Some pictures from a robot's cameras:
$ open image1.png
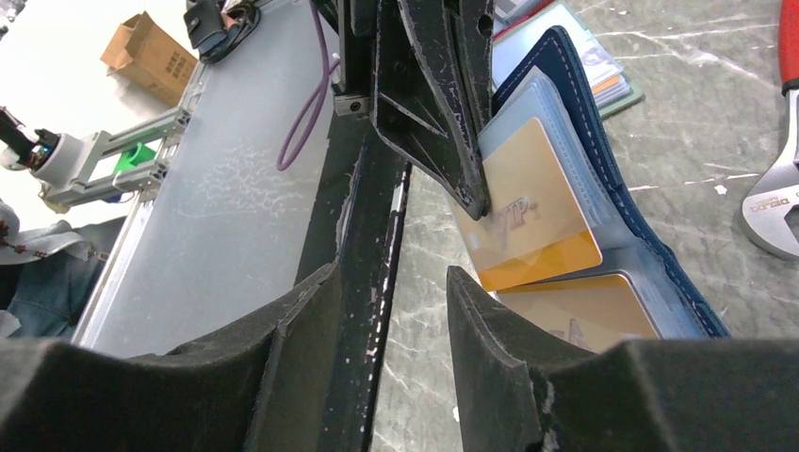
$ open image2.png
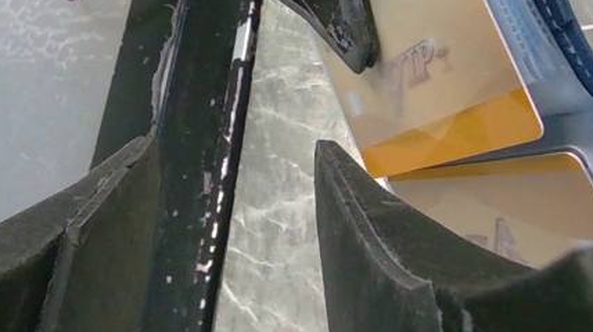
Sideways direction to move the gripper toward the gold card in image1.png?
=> right
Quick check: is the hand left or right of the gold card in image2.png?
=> left
